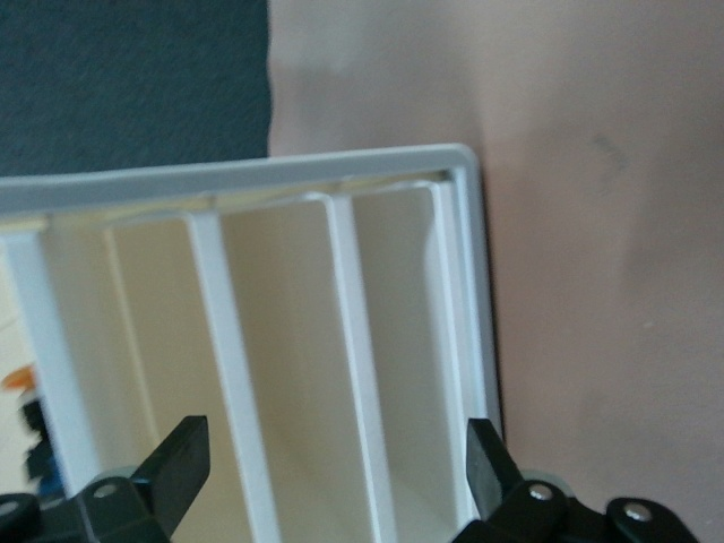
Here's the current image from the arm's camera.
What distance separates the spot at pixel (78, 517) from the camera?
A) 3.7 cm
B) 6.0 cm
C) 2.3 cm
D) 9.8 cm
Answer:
D)
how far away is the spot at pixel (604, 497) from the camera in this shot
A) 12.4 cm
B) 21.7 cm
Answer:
B)
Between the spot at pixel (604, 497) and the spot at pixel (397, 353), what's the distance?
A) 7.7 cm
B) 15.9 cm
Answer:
B)
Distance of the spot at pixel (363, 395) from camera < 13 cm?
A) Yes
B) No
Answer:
B)
